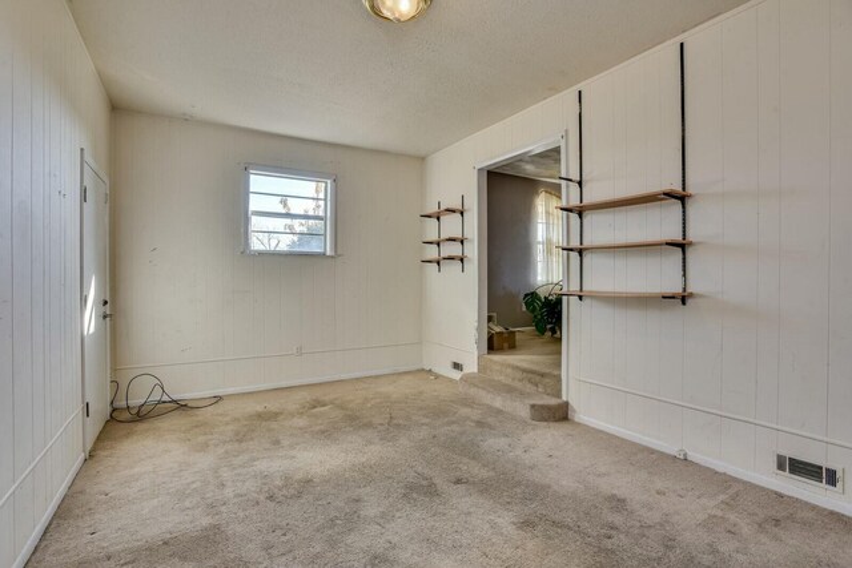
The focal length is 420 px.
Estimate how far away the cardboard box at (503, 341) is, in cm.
494.9
